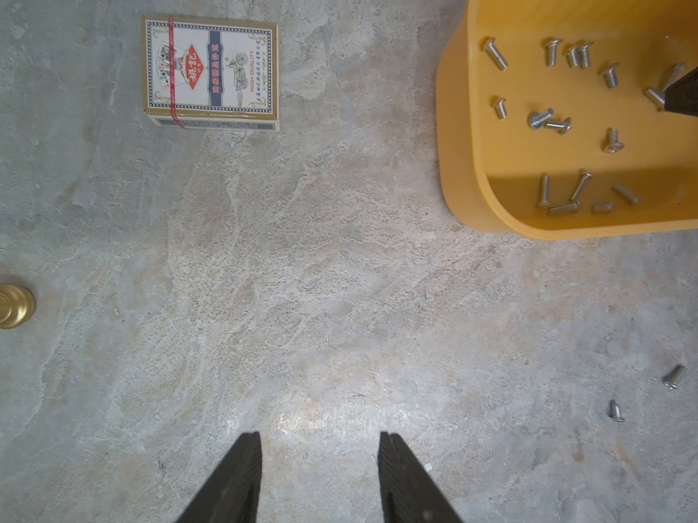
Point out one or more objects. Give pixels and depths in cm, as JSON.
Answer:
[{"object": "card box", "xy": [209, 71], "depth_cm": 19.3}]

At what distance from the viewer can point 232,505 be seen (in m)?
0.062

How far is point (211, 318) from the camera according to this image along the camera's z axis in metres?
0.211

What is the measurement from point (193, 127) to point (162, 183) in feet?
0.141

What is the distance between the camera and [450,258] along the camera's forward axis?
0.800ft

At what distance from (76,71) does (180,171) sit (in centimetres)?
9.1

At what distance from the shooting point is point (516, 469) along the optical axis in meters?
0.256

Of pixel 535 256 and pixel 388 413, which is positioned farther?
pixel 535 256

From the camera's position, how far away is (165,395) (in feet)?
0.671

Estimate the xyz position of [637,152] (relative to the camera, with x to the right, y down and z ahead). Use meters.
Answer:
(0.231, -0.082, 0.267)

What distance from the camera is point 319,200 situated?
0.225 metres

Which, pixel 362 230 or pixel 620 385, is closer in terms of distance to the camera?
pixel 362 230

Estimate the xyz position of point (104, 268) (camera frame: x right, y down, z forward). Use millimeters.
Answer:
(-174, 4, 197)

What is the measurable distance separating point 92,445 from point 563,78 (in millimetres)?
440

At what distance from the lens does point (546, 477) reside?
261mm

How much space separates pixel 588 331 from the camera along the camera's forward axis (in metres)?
0.266

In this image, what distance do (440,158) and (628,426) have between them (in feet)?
0.891
